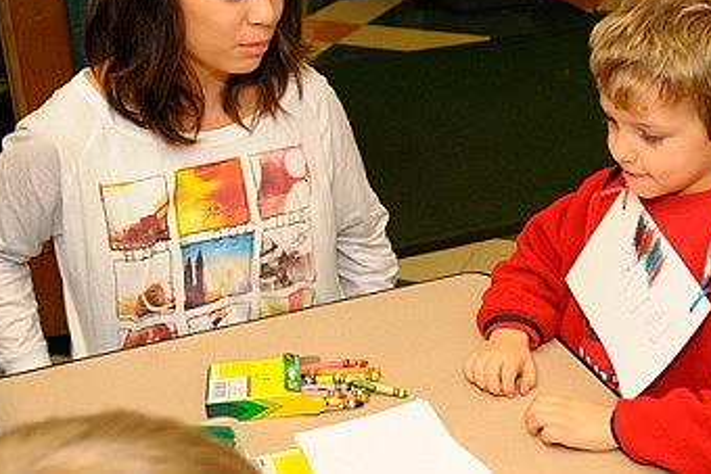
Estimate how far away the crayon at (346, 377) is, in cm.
135.6
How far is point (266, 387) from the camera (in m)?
1.315
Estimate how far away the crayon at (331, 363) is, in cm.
139.2
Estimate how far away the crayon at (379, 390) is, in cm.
134.4
